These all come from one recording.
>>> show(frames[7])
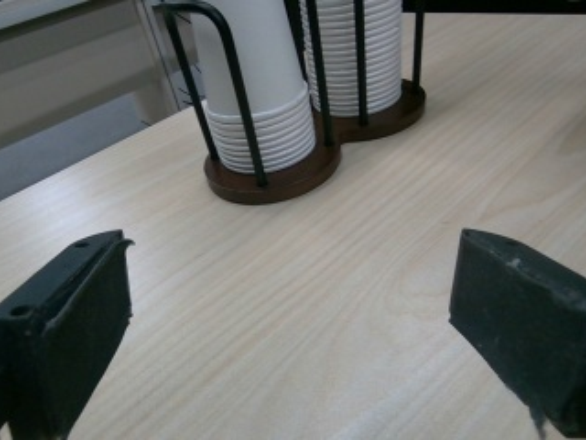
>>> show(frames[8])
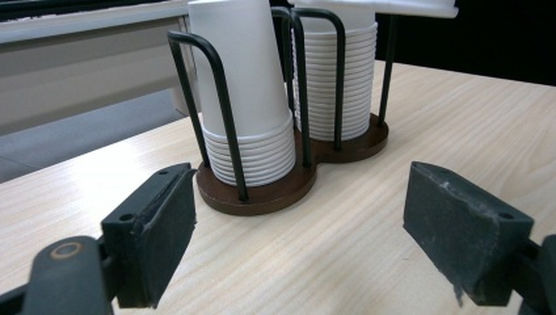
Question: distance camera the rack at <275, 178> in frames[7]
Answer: Roughly 0.273 m

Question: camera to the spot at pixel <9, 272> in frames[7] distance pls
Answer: Roughly 0.258 m

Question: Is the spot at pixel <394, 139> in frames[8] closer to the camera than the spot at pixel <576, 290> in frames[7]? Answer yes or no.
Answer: No

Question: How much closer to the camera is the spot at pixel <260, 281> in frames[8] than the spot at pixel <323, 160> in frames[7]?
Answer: 0.114 m

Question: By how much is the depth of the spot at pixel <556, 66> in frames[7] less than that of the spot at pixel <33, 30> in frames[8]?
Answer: 0.687 m

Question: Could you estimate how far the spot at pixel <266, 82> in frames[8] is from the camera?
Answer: Roughly 0.196 m

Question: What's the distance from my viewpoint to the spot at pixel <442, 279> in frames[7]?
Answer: Roughly 0.201 m

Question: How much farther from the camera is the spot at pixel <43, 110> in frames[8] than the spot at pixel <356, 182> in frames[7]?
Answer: 0.917 m

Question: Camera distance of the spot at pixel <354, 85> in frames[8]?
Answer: Roughly 0.248 m

